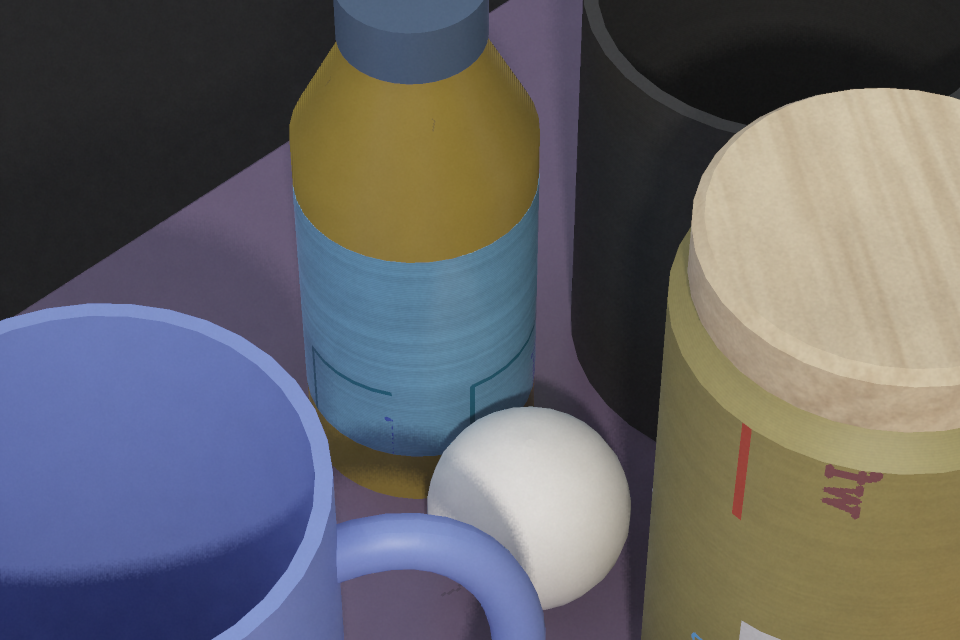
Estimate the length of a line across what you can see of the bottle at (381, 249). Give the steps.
True size ≈ 5.0 cm
Edges: (297, 249), (537, 249)
Size in the image = 537 − 297 = 240 px
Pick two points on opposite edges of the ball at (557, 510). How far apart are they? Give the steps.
True size ≈ 4.2 cm
Edges: (462, 431), (616, 559)
Size in the image = √((616 − 462)² + (559 − 431)²) = 200 px
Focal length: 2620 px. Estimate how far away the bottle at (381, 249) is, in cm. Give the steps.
Distance = focal length × true size / size in the image = 2620 × 5.0 / 240 = 54.6 cm
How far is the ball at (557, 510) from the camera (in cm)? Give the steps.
Distance = focal length × true size / size in the image = 2620 × 4.2 / 200 = 55.0 cm
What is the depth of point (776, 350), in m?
0.413
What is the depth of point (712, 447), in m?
0.438
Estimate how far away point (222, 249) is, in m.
0.631
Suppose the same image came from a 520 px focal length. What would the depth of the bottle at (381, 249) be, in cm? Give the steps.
Distance = focal length × true size / size in the image = 520 × 5.0 / 240 = 10.8 cm
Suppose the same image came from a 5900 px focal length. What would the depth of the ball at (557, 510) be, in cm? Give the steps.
Distance = focal length × true size / size in the image = 5900 × 4.2 / 200 = 123.9 cm
